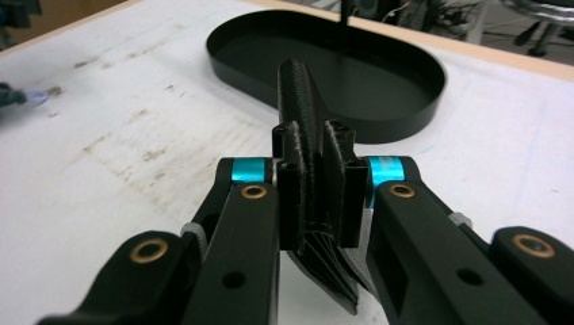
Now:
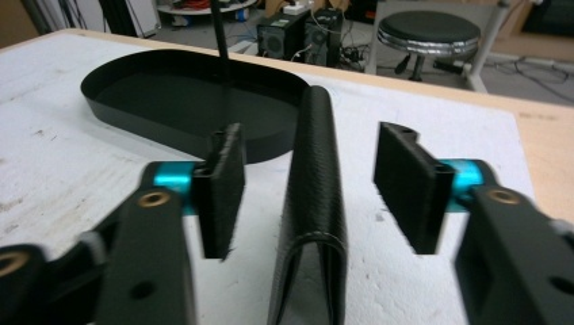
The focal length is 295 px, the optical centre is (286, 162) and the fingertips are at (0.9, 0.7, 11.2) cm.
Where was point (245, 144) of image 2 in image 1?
[357, 126]
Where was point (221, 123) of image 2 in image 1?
[336, 97]
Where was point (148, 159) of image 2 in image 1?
[268, 125]
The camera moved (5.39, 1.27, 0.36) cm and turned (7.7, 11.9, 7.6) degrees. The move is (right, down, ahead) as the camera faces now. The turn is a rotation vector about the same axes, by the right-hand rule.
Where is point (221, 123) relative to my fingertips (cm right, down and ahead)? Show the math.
Same point in image 1: (336, 97)
Lens distortion: small
Without the rotation = (336, 97) rotated by (-7.7, -11.9, -7.6) degrees = (268, 136)
Shift in x = 268 − 221 = 47 px
Pixels from centre = 268 − 286 = -18 px
Depth = (focal length × move right − pixels from centre × move ahead) ÷ shift = (295 × 5.39 − (-18) × 0.36) ÷ 47 = (1590.05 − (-6.48)) ÷ 47 = 1596.53 ÷ 47 = 34.0 cm
Right of the camera = (x − centre x) × depth ÷ focal length = (221 − 286) × 34.0 ÷ 295 = -7.5 cm
Down from the camera = (y − centre y) × depth ÷ focal length = (123 − 162) × 34.0 ÷ 295 = -4.5 cm
From the fingertips = (right, down, depth) − fingertips = (-7.5, -4.5, 34.0) − (0.9, 0.7, 11.2) = (-8.4, -5.2, 22.8) cm
Is that point where the fingertips would close? no
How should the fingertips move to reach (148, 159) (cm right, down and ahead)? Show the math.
Same point in image 1: (268, 125)
Lens distortion: small
Without the rotation = (268, 125) rotated by (-7.7, -11.9, -7.6) degrees = (203, 171)
Shift in x = 203 − 148 = 55 px
Pixels from centre = 203 − 286 = -83 px
Depth = (focal length × move right − pixels from centre × move ahead) ÷ shift = (295 × 5.39 − (-83) × 0.36) ÷ 55 = (1590.05 − (-29.88)) ÷ 55 = 1619.93 ÷ 55 = 29.5 cm
Right of the camera = (x − centre x) × depth ÷ focal length = (148 − 286) × 29.5 ÷ 295 = -13.8 cm
Down from the camera = (y − centre y) × depth ÷ focal length = (159 − 162) × 29.5 ÷ 295 = -0.3 cm
From the fingertips = (right, down, depth) − fingertips = (-13.8, -0.3, 29.5) − (0.9, 0.7, 11.2) = (-14.7, -1.0, 18.3) cm
Is that point where the fingertips would close? no
